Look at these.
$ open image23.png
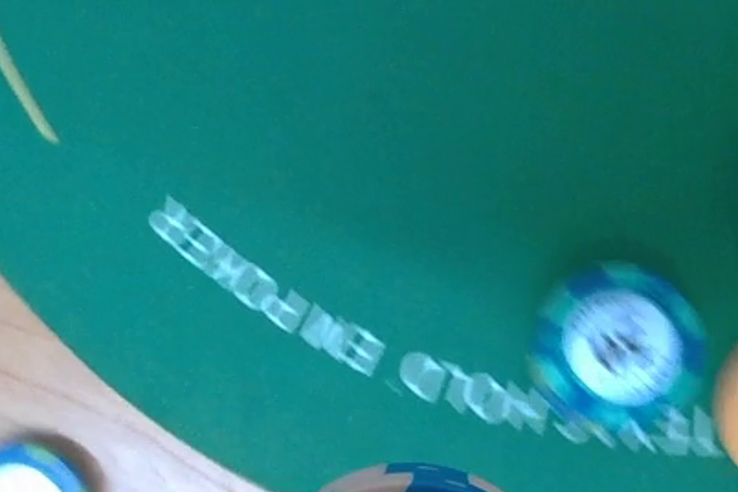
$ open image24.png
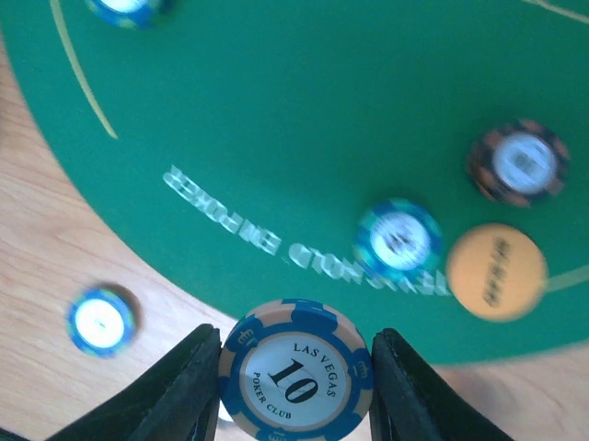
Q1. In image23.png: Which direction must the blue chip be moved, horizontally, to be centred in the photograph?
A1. left

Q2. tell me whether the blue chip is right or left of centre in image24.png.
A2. right

